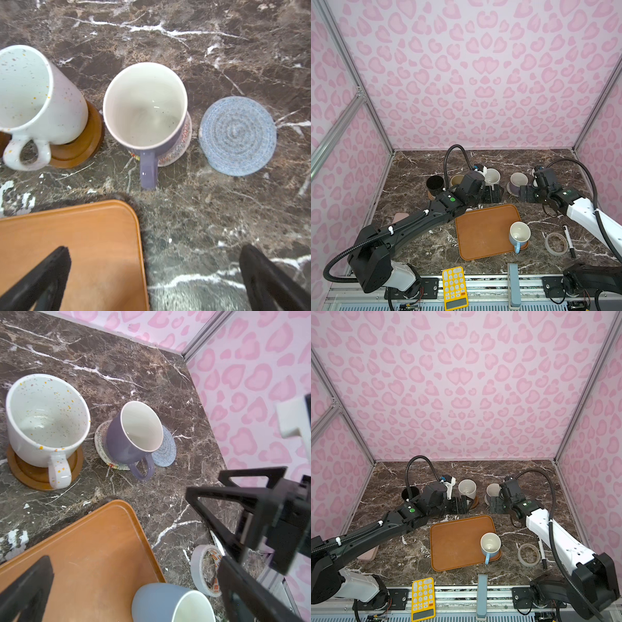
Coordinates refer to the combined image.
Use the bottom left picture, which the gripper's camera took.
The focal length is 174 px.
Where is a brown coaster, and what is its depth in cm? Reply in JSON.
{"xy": [37, 475], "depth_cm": 26.1}
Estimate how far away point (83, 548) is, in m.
0.270
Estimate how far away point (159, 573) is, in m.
0.317
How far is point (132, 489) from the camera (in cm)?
35.3
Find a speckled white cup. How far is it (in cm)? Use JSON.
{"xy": [47, 418], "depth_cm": 28.2}
